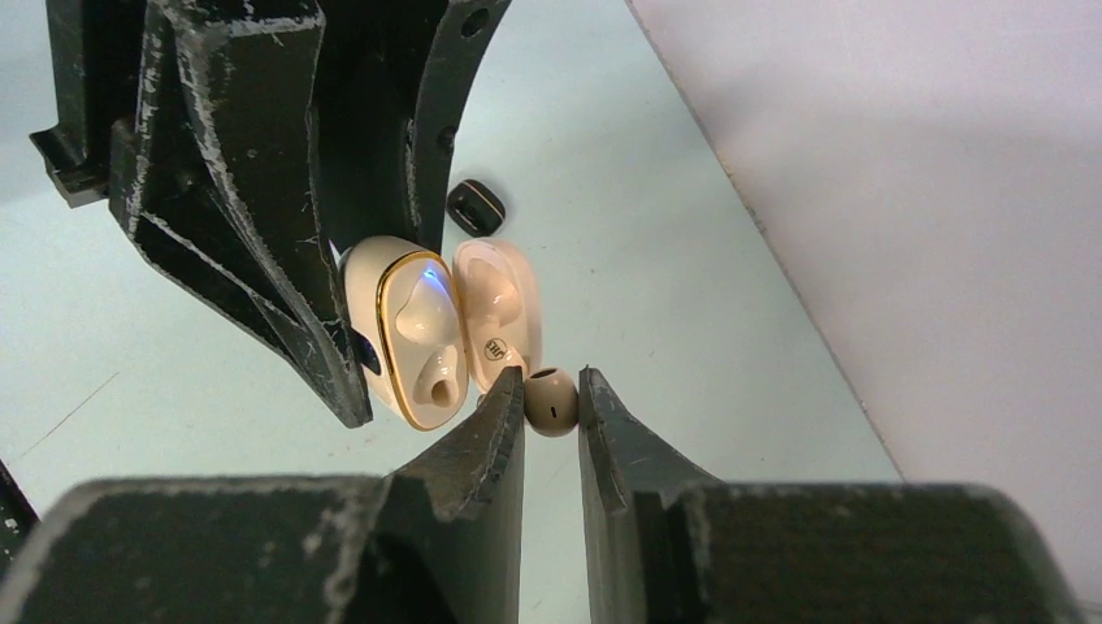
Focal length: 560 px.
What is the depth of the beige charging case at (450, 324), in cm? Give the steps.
Actual span ≈ 4.4 cm
Edges: (365, 339), (540, 309)
Span in pixels = √((540 - 365)² + (339 - 309)²) = 178 px
Depth = focal length × actual span / span in pixels = 560 × 4.4 / 178 = 13.8 cm
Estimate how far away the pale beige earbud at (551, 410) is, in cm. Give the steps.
Actual span ≈ 1.7 cm
Edges: (551, 368), (551, 436)
Span in pixels = 436 - 368 = 68 px
Depth = focal length × actual span / span in pixels = 560 × 1.7 / 68 = 14.0 cm
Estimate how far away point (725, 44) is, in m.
0.64
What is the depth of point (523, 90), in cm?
58.3
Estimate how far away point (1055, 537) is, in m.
0.62
